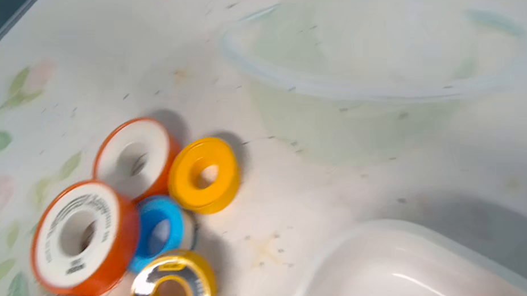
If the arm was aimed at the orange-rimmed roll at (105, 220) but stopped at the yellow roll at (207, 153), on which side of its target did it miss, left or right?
right
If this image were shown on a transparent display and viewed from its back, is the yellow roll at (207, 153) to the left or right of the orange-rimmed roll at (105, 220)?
left
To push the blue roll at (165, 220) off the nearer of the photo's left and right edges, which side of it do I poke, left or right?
right
